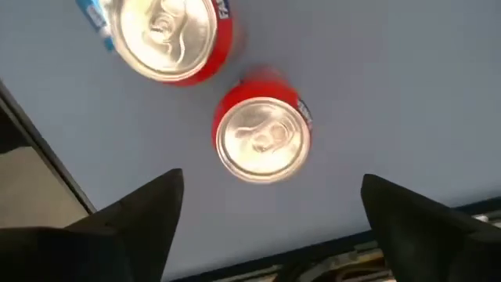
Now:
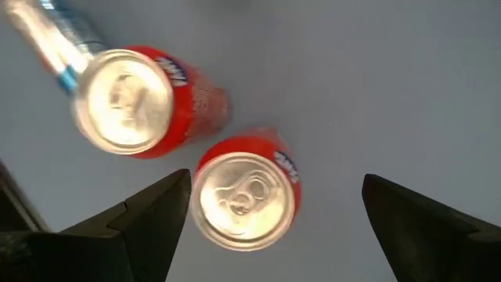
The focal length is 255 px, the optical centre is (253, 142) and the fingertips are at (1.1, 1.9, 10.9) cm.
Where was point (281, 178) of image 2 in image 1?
[300, 124]
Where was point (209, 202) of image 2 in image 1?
[232, 140]
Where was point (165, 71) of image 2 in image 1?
[213, 1]
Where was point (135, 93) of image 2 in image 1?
[177, 18]
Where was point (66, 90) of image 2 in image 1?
out of view
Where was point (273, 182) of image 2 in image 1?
[293, 127]
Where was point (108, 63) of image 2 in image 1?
out of view
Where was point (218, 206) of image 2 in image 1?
[240, 144]
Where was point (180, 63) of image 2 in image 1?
out of view
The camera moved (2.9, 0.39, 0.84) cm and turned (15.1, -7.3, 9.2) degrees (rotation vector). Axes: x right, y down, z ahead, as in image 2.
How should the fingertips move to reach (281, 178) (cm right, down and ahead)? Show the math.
Match in image 1: (300, 124)
Lens distortion: small
With the camera's turn undone = (300, 124) rotated by (-15.1, 7.3, -9.2) degrees = (337, 182)
Disparity in x = 337 - 281 = 56 px
Pixels from centre = 337 - 253 = 84 px
Depth = (focal length × move right - pixels from centre × move ahead) / disparity = (255 × 2.9 - 84 × 0.84) / 56 = (739.5 - 70.56) / 56 = 668.94 / 56 = 11.9 cm
Right of the camera = (x - centre x) × depth / focal length = (281 - 253) × 11.9 / 255 = 1.3 cm
Down from the camera = (y - centre y) × depth / focal length = (178 - 142) × 11.9 / 255 = 1.7 cm
Offset = (right, down, depth) - fingertips = (1.3, 1.7, 11.9) - (1.1, 1.9, 10.9) = (0.2, -0.2, 1.0) cm
Between the fingers? maybe
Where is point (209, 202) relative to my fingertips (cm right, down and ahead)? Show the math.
Match in image 1: (232, 140)
Lens distortion: small
With the camera's turn undone = (232, 140) rotated by (-15.1, 7.3, -9.2) degrees = (270, 209)
Disparity in x = 270 - 209 = 61 px
Pixels from centre = 270 - 253 = 17 px
Depth = (focal length × move right - pixels from centre × move ahead) / disparity = (255 × 2.9 - 17 × 0.84) / 61 = (739.5 - 14.28) / 61 = 725.22 / 61 = 11.9 cm
Right of the camera = (x - centre x) × depth / focal length = (209 - 253) × 11.9 / 255 = -2.1 cm
Down from the camera = (y - centre y) × depth / focal length = (202 - 142) × 11.9 / 255 = 2.8 cm
Offset = (right, down, depth) - fingertips = (-2.1, 2.8, 11.9) - (1.1, 1.9, 10.9) = (-3.2, 0.9, 1.0) cm
Between the fingers? maybe
